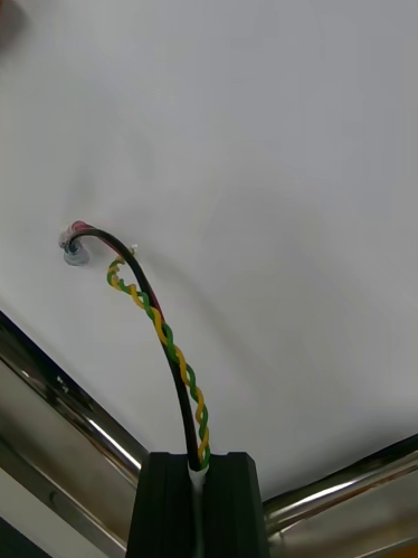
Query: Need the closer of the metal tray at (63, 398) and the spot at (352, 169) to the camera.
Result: Of the metal tray at (63, 398) and the spot at (352, 169), nearest the camera position is the spot at (352, 169).
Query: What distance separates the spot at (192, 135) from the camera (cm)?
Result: The estimated depth of the spot at (192, 135) from the camera is 13.3 cm.
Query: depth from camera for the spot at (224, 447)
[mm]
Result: From where the picture was taken, the spot at (224, 447) is about 191 mm away.
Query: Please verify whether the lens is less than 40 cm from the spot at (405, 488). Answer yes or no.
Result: yes
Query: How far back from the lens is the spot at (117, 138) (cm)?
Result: From where the picture was taken, the spot at (117, 138) is about 13.5 cm away.
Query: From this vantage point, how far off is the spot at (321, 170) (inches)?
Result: The camera is separated from the spot at (321, 170) by 5.3 in.
